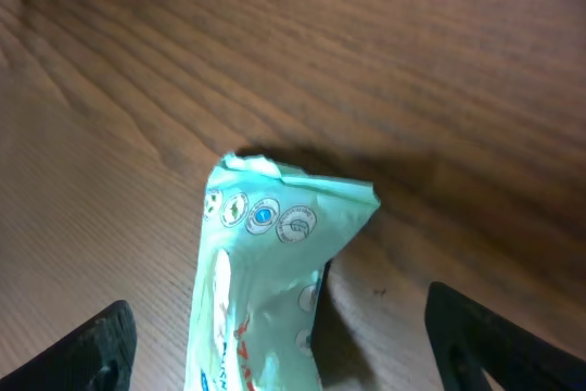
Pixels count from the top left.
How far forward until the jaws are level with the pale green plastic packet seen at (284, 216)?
3 centimeters along the approach axis.
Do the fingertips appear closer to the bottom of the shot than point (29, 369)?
No.
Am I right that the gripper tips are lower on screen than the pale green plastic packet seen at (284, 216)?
Yes.
